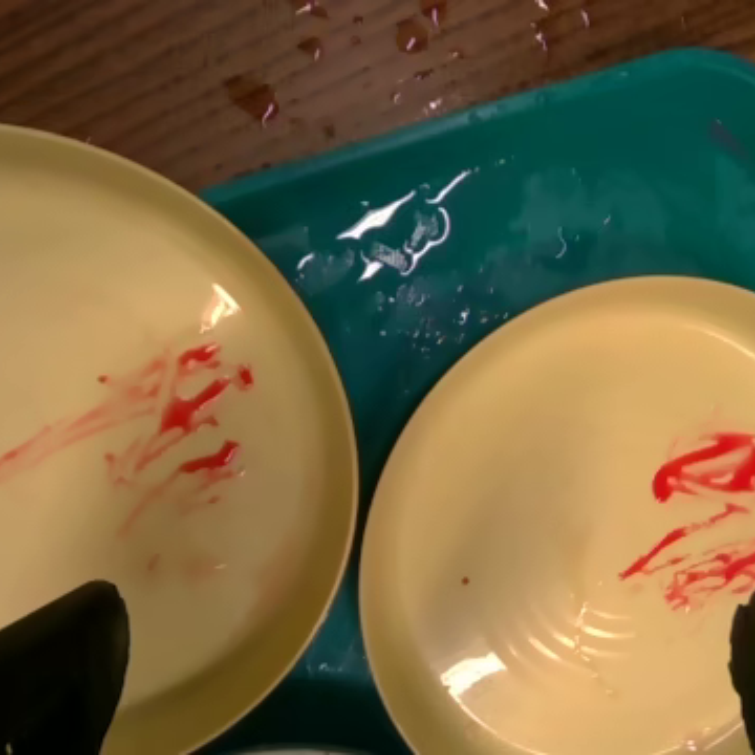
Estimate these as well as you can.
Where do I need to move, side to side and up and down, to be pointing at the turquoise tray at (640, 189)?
Adjust 6.9 cm right and 3.0 cm up.

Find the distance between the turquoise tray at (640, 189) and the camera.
Close to 22.3 cm.

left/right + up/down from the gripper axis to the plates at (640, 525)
Go 7.1 cm right and 7.5 cm down.

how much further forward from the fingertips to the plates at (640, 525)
11.6 cm.

